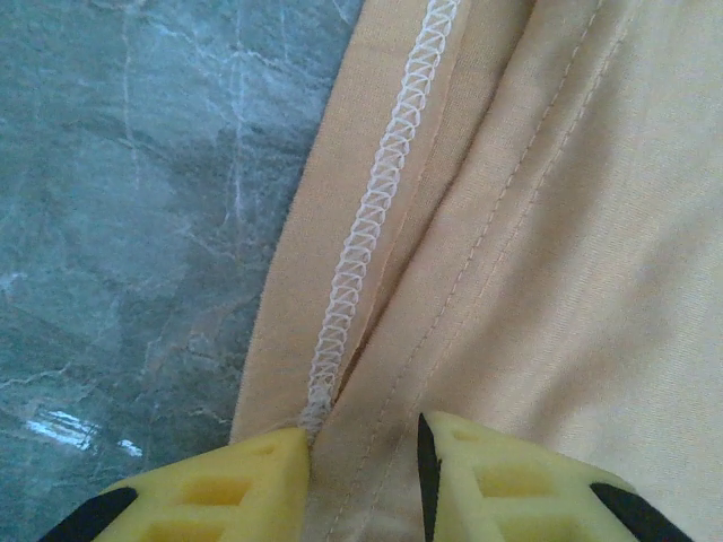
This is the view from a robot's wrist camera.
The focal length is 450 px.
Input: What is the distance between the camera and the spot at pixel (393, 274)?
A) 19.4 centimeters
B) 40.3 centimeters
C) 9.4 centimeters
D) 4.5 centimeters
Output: C)
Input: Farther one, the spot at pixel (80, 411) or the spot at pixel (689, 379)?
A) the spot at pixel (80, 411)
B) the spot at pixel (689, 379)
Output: B)
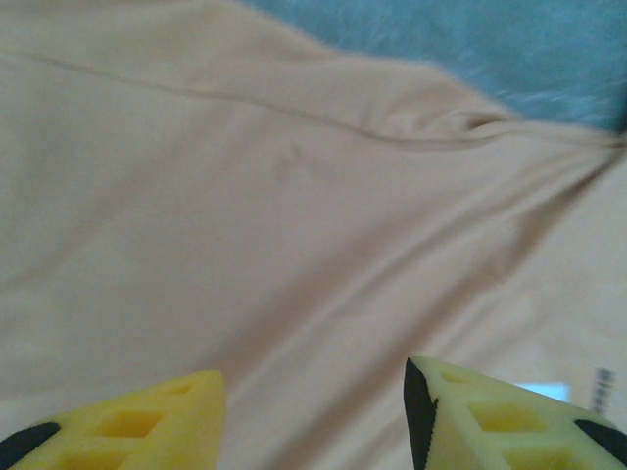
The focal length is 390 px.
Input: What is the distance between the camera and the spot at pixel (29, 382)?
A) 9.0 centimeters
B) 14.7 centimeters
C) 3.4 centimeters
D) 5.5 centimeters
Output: B)
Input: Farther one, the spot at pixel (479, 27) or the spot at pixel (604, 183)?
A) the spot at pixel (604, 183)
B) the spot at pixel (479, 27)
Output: A)
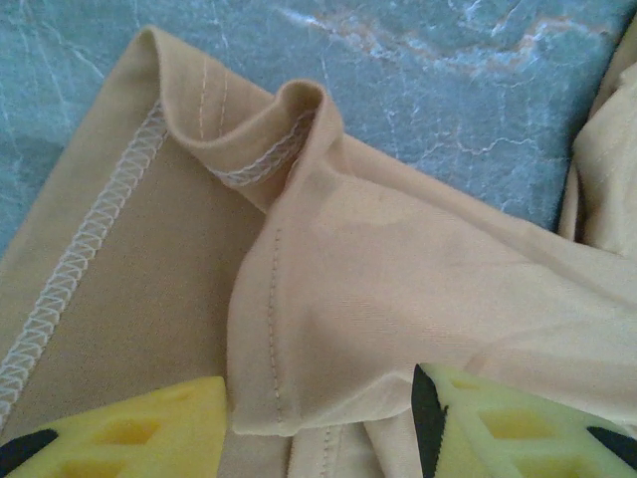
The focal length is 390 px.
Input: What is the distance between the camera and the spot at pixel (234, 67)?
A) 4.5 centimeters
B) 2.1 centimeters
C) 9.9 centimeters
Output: C)
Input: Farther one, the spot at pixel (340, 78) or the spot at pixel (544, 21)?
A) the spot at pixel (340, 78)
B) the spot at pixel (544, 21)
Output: B)
